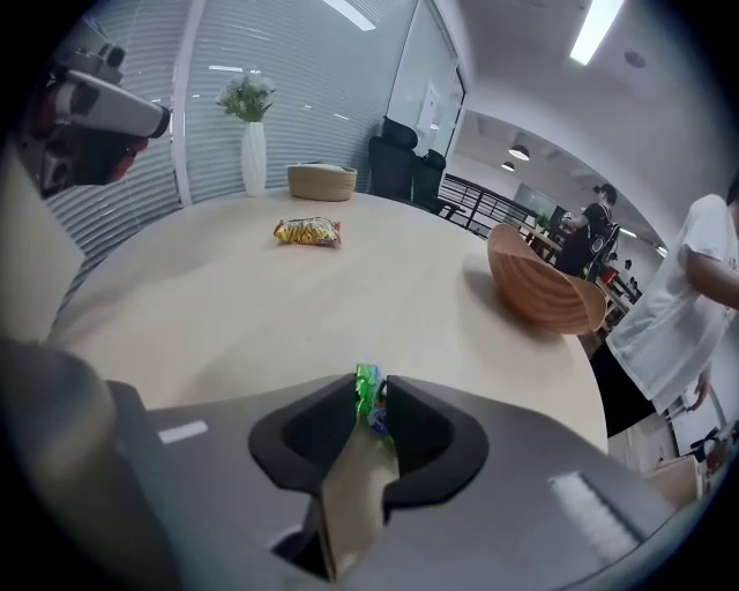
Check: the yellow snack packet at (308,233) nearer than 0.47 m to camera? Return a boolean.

True

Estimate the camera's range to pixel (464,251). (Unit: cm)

37.2 cm.

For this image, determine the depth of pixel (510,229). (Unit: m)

0.275 m.

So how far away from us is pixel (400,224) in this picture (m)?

0.414 m.

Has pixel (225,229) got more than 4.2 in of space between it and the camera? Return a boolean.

True

